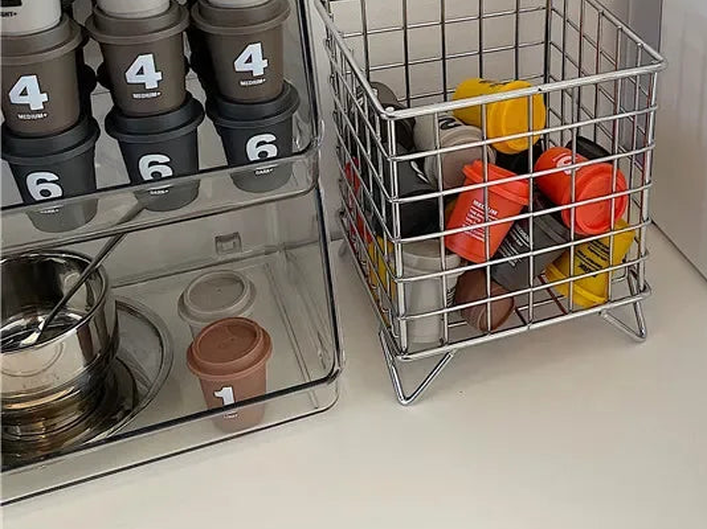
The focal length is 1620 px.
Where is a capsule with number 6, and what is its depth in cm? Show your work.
Pixel: (160, 152)
Edge pixels: (152, 115), (171, 209)
Size in the image = √((171 - 152)² + (209 - 115)²) = 96 px
Real size ≈ 4.1 cm
Distance from the camera = focal length · real size / size in the image = 1620 · 4.1 / 96 = 69.2 cm
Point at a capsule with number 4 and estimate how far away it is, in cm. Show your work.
Pixel: (143, 58)
Edge pixels: (129, 19), (162, 114)
Size in the image = √((162 - 129)² + (114 - 19)²) = 101 px
Real size ≈ 4.2 cm
Distance from the camera = focal length · real size / size in the image = 1620 · 4.2 / 101 = 67.4 cm
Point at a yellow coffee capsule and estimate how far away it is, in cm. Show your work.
Pixel: (503, 113)
Edge pixels: (456, 87), (540, 132)
Size in the image = √((540 - 456)² + (132 - 87)²) = 95 px
Real size ≈ 4.6 cm
Distance from the camera = focal length · real size / size in the image = 1620 · 4.6 / 95 = 78.4 cm
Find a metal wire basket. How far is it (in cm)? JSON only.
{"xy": [491, 159], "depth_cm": 78.5}
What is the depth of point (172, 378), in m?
0.78
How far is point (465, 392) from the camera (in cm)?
78.7
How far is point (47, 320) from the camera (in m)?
0.76
